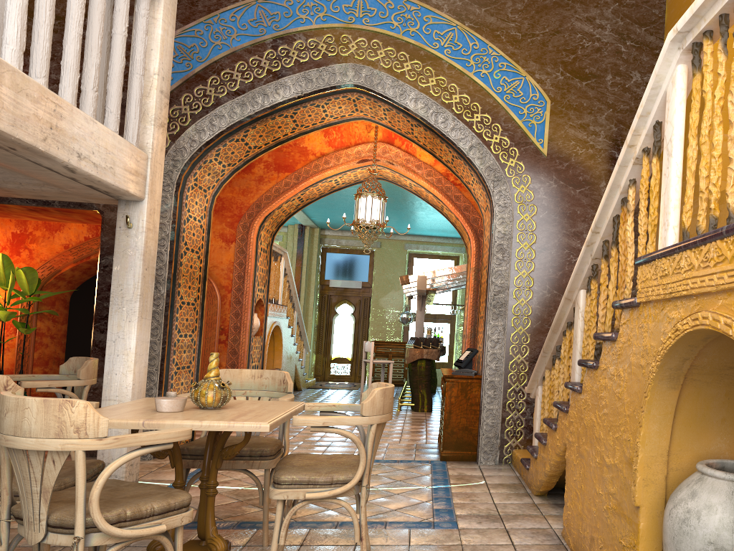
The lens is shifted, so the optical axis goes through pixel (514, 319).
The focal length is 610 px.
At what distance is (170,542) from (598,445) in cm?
241

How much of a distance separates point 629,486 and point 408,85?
5691 mm

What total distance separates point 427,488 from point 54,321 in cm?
798

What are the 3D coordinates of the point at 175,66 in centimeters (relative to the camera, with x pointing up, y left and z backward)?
(286, 389, -692)

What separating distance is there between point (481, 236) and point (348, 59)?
4.01 metres

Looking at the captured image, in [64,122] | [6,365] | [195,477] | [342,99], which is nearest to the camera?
[64,122]

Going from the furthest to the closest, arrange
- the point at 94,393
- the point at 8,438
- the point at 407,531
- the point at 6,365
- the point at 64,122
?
the point at 6,365 > the point at 94,393 > the point at 407,531 > the point at 64,122 > the point at 8,438

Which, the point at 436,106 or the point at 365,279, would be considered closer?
the point at 436,106

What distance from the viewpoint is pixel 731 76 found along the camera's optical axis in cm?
259

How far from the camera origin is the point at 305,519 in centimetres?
484

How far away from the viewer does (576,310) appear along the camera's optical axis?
4919mm

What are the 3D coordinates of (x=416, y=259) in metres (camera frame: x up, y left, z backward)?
(1.79, 2.94, -18.26)

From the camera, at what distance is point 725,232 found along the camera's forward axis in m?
2.34

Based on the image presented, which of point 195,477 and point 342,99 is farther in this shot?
point 342,99

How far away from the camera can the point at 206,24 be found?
6.98 m

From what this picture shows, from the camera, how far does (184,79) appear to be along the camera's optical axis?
6.91m

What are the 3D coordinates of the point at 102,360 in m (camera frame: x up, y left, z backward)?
(-0.45, 4.55, -6.75)

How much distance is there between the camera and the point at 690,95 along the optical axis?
6855mm

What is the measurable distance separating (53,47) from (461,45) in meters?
4.50

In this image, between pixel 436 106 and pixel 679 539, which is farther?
pixel 436 106

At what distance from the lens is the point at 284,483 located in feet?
11.5

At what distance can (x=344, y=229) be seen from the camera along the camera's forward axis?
17.7 metres

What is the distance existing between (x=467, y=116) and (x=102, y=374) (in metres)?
5.02
